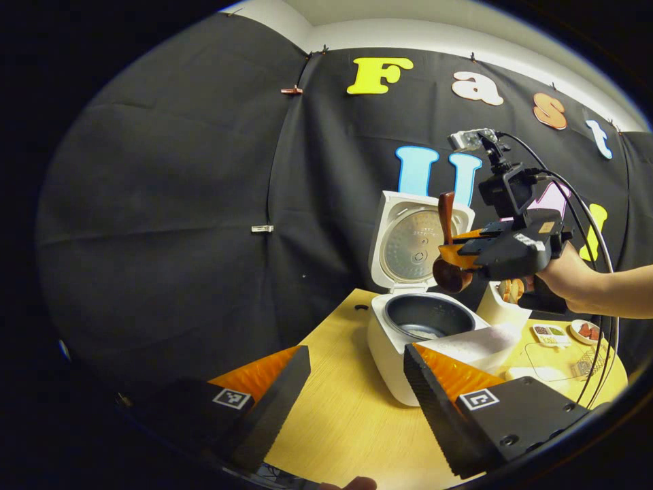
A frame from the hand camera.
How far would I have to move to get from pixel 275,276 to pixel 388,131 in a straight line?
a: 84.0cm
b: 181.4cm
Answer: a: 84.0cm
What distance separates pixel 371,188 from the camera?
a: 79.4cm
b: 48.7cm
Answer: a: 79.4cm
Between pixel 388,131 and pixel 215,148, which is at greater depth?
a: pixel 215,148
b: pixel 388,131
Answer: b: pixel 388,131
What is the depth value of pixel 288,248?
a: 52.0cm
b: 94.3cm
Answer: b: 94.3cm
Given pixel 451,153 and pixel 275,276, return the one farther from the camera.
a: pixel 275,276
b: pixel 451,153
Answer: a: pixel 275,276
